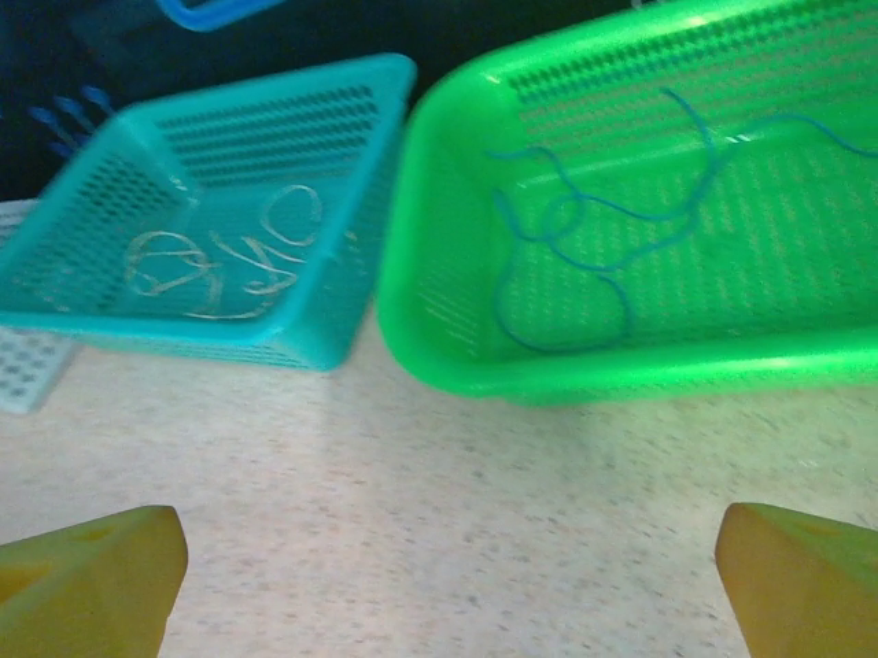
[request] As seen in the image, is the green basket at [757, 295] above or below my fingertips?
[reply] Above
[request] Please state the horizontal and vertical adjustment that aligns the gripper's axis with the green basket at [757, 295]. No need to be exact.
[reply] Right 0.18m; down 0.05m
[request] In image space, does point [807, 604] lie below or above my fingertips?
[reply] Below
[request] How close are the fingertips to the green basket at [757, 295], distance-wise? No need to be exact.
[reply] Around 0.29m
